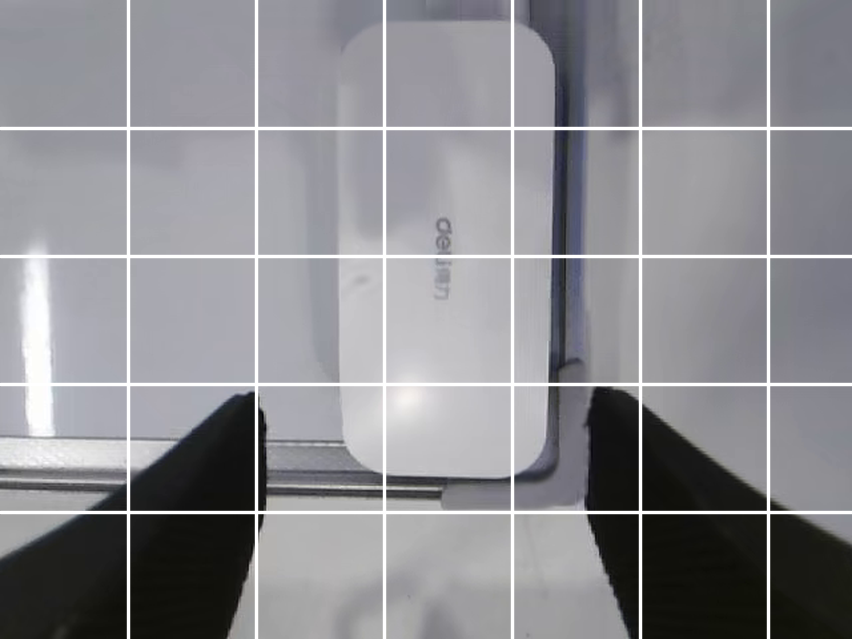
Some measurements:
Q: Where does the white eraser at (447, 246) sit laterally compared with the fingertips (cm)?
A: 0.9 cm to the right.
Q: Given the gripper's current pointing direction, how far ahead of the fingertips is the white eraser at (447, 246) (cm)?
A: 8.0 cm.
